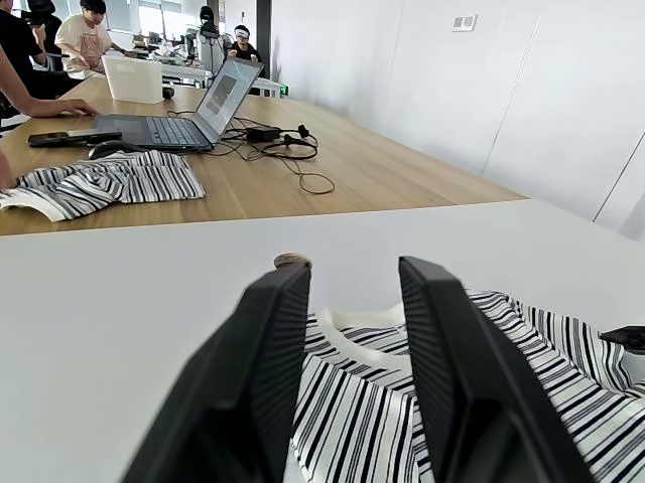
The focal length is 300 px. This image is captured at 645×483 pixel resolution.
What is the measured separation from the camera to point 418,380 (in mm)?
75

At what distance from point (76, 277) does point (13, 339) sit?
82mm

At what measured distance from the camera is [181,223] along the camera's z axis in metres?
0.45

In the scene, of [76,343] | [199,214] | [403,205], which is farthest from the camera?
[403,205]

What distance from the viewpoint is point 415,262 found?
0.292 feet

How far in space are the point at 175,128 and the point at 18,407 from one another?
817 mm

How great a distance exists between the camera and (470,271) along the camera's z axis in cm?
46.6

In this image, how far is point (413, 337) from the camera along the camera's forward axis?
0.08 m

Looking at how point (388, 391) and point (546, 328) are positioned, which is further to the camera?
point (546, 328)

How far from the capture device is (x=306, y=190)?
2.069 feet

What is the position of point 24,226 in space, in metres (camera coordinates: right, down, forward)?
(-0.388, -0.038, 0.378)

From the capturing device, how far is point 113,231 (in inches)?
14.81

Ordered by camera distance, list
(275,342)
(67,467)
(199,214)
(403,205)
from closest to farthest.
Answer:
(275,342), (67,467), (199,214), (403,205)

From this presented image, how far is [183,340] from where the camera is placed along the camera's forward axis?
267 mm

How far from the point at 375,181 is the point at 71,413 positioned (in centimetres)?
73.4

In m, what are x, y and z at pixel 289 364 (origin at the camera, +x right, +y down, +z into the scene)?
(-0.011, 0.026, 0.074)

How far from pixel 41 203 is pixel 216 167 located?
311 millimetres

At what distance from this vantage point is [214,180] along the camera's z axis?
586 mm

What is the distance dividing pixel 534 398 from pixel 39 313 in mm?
359

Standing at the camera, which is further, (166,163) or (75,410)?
(166,163)

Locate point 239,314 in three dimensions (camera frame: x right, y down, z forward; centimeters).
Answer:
(-2.1, 1.3, 6.8)

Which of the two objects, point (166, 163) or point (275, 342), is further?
point (166, 163)

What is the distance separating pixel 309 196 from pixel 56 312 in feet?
1.40
